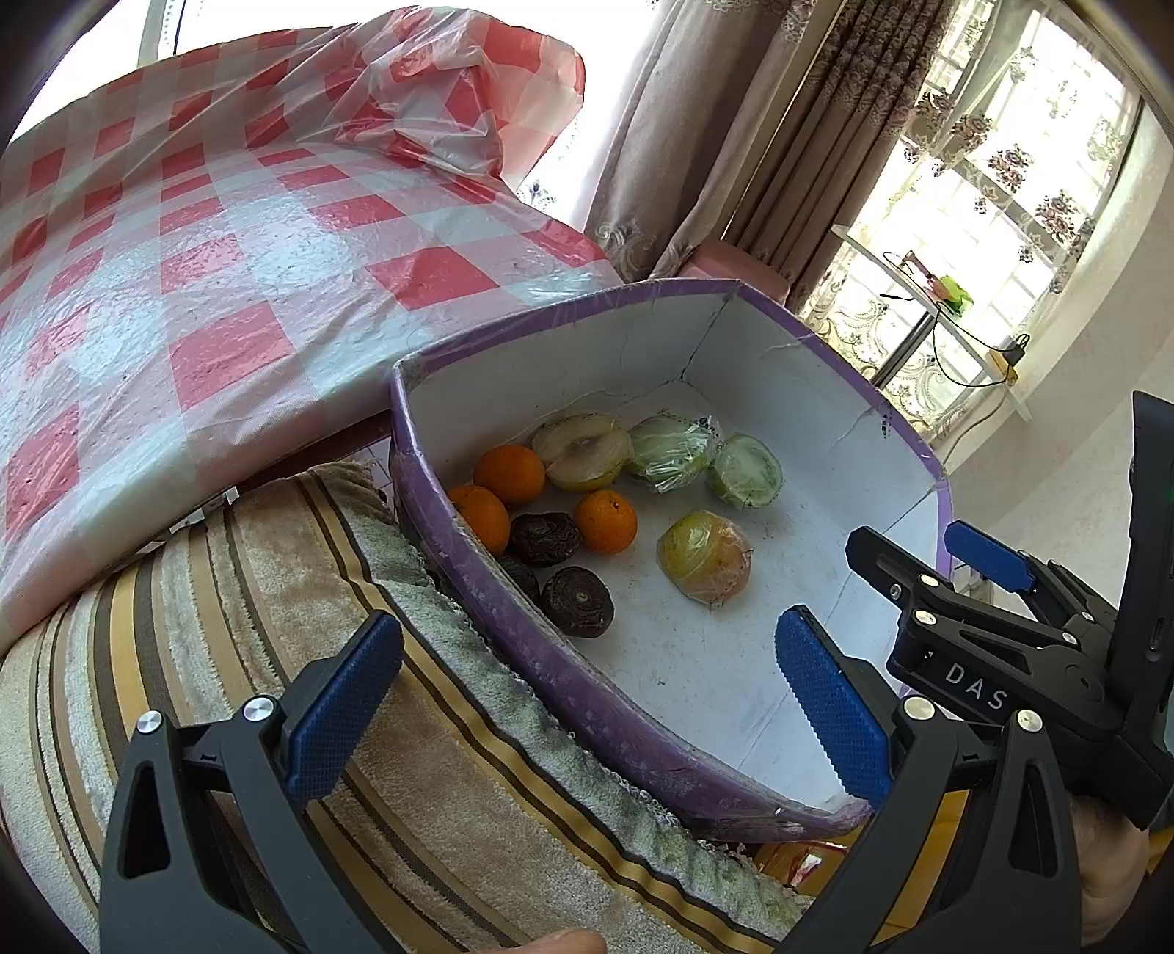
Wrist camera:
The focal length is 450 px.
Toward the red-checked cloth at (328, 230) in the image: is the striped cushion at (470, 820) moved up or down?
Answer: up
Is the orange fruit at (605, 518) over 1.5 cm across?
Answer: yes
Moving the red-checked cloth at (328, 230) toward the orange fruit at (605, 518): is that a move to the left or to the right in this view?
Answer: right
